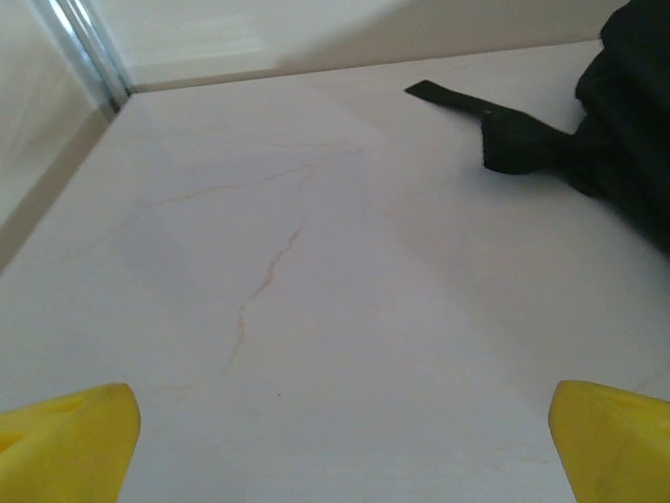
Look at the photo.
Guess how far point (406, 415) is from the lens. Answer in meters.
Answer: The depth is 0.181 m.
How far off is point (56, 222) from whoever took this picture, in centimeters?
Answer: Its depth is about 31.2 cm.
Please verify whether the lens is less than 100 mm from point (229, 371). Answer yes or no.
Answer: no
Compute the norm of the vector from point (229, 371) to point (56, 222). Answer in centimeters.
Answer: 20.8 cm
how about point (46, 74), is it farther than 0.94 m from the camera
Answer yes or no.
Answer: no
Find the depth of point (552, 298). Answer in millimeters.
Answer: The depth is 208 mm.
